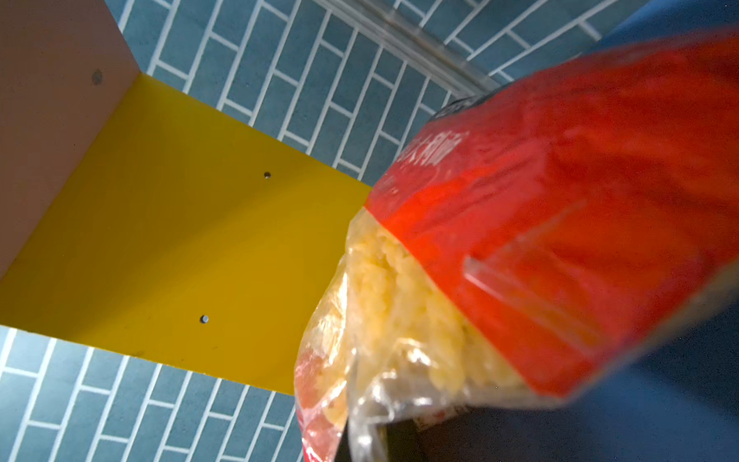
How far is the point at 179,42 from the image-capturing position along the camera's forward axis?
357 millimetres

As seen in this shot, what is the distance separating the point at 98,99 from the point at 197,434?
43.8 cm

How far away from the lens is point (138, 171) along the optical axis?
231mm

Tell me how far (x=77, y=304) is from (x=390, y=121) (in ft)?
1.281

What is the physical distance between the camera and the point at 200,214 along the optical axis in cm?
24.0

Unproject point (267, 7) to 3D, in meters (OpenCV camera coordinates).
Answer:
(-0.132, -0.272, 0.373)

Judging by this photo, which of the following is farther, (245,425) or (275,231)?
(245,425)

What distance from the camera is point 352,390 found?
7.9 cm

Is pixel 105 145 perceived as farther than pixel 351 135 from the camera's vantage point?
No

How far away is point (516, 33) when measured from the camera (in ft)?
1.087

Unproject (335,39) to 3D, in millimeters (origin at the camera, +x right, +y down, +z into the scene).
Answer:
(-47, -249, 396)

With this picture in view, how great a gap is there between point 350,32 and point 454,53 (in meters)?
0.152

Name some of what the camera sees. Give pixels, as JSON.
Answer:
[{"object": "red short-pasta bag", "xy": [572, 196]}]

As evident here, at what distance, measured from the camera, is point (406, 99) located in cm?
43.1

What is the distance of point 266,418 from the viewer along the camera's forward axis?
44.2 cm

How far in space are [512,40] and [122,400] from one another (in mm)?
683

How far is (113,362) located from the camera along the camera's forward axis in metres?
0.382

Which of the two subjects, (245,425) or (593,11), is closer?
(593,11)
